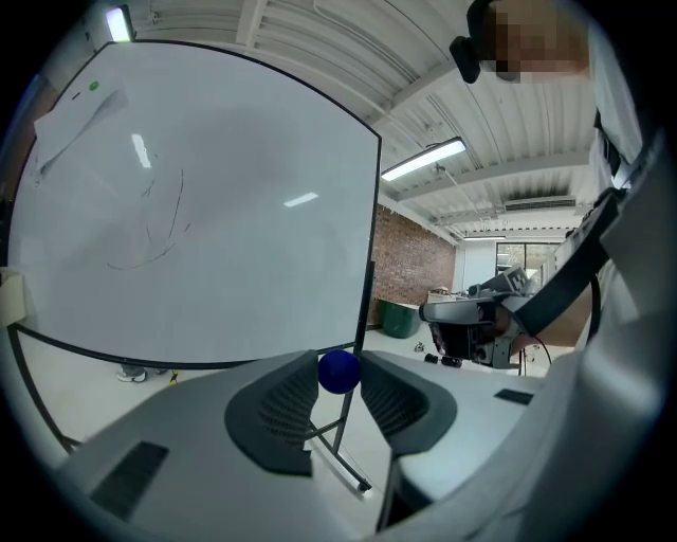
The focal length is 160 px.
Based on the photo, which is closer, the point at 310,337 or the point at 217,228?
the point at 217,228

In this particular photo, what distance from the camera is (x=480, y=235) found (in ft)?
14.988

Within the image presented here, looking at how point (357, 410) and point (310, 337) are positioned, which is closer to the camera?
point (310, 337)

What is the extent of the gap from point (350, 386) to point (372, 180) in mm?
677

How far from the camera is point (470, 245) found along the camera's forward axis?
490.3 centimetres

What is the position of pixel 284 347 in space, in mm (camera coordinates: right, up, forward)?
(-156, -224, 418)

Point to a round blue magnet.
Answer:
[339,374]

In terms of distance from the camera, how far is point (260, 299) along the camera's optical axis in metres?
0.372

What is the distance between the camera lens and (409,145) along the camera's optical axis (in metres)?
1.894

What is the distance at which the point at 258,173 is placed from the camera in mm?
338

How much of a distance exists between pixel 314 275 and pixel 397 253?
11.270 ft

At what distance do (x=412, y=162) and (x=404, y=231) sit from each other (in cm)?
211.7

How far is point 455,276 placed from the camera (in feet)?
17.237

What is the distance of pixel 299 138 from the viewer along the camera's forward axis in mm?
390

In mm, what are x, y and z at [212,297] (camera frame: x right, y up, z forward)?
(-283, -63, 300)

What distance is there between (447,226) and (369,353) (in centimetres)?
564.5

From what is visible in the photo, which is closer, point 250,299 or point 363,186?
point 250,299

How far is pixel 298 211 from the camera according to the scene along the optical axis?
417 millimetres
